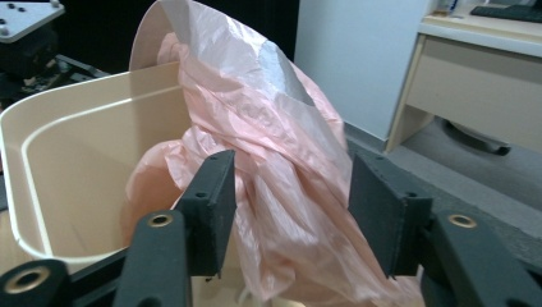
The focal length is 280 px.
[request] Tell me how far into the scene the surface at x=42, y=63 sits, measured from the camera. Measure in centimetres. Roughly is fine. Leave out the unit.
[reply] 24
[request] What is the distance between the camera and the surface at x=101, y=193 (centimetres)? Roughly is fine. Leave out the unit.
[reply] 24
[request] Which sits closer to the camera, the surface at x=85, y=123 or the surface at x=427, y=106, in this frame?
[reply] surface at x=85, y=123
[request] How far would I have to move to get from the surface at x=368, y=72 to the surface at x=418, y=117 in a straight line (centimetres)? Roughly is fine. Leave out the unit.
[reply] 47
[request] What's the 3D distance the surface at x=101, y=193 to the surface at x=85, y=123 (centimetres)? Roughly is fine. Leave out the unit.
[reply] 6
[request] From the surface at x=347, y=19, how far is the surface at x=42, y=63 (centimetres)? Roughly is fine. Leave out the unit.
[reply] 151
